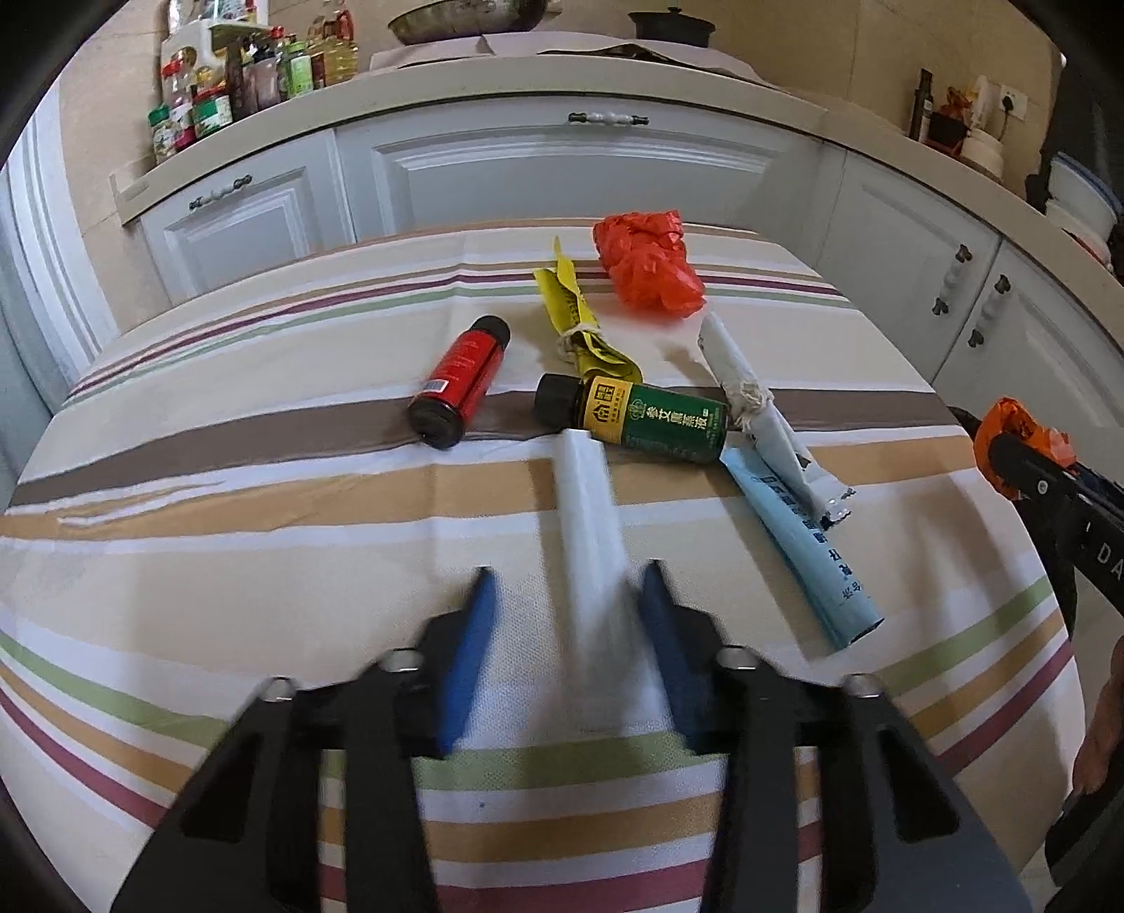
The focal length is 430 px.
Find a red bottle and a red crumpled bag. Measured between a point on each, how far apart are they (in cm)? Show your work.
Red bottle: pixel (461, 383), depth ~ 15.3 cm
Red crumpled bag: pixel (647, 264), depth ~ 20.4 cm
Offset in the image plane ~ 11.0 cm
Depth offset = 20.4 - 15.3 = 5.1 cm
Total distance = sqrt(offset in the image plane**2 + depth offset**2) = sqrt(11.0**2 + 5.1**2) = 12.1 cm
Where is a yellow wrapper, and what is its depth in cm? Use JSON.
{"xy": [580, 327], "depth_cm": 18.4}
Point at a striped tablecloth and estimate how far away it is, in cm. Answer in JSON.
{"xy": [211, 506], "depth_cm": 13.7}
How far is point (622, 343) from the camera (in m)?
0.207
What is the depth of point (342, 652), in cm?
10.8
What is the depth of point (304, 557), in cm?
12.7
